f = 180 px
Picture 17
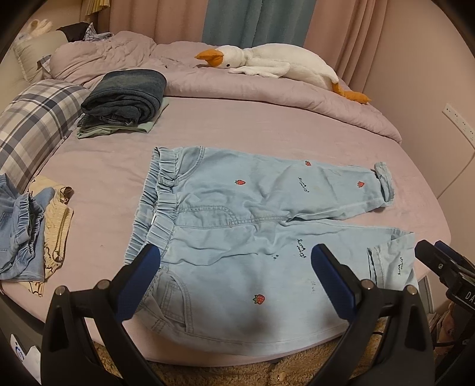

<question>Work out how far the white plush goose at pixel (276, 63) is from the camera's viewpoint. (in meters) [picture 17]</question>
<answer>0.647 m</answer>
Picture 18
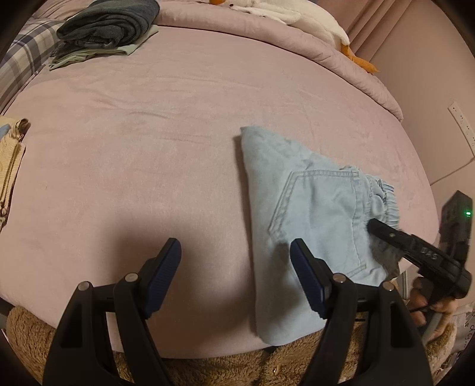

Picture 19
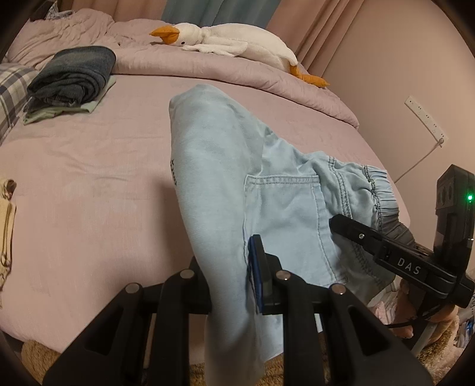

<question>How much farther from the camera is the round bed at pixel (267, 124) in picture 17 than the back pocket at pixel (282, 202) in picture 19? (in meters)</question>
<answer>0.341 m</answer>
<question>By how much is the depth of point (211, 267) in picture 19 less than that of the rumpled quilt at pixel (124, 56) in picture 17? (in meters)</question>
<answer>0.500 m</answer>
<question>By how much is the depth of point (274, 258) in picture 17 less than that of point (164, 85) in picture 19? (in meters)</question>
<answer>0.189 m</answer>
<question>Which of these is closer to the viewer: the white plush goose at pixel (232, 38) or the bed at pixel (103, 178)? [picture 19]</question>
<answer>The bed</answer>
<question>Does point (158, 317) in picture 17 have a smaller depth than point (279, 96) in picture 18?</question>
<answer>Yes</answer>
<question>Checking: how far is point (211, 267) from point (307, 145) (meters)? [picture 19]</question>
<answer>0.471 m</answer>
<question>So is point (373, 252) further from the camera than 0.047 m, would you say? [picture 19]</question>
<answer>Yes</answer>
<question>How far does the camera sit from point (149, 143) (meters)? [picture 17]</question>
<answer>0.361 m</answer>
